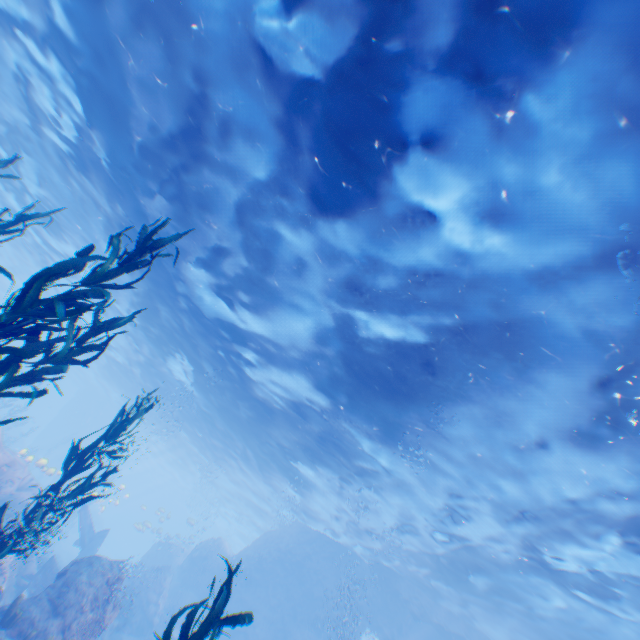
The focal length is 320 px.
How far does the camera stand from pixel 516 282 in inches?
260

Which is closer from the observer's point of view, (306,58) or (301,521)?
(306,58)

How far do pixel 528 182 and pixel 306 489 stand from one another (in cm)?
2121

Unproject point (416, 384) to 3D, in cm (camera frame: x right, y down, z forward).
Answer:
(298, 200, 990)

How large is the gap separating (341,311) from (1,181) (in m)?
24.0

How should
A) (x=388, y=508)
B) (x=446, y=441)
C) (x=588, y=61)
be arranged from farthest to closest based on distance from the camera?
(x=388, y=508)
(x=446, y=441)
(x=588, y=61)

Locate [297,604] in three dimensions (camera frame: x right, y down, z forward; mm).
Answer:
(-1559, 19712, 22172)

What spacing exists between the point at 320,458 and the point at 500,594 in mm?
10046

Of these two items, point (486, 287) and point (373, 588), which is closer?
point (486, 287)

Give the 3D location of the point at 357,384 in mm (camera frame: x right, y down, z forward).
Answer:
(1354, 2329, 11555)

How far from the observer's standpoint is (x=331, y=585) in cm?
2203

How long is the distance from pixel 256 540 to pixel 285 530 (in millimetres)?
2543

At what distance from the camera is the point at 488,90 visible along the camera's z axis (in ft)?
16.9

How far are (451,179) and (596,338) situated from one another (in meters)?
4.28

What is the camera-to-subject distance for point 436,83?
5473mm

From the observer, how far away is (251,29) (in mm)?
6621

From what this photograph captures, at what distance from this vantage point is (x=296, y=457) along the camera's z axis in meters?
18.9

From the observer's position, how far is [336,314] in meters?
10.1

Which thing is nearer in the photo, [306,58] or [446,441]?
[306,58]

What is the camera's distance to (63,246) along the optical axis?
20219 millimetres

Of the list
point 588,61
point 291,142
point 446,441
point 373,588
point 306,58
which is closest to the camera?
point 588,61

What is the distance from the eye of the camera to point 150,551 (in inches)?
1085

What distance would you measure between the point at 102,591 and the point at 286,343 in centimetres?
968
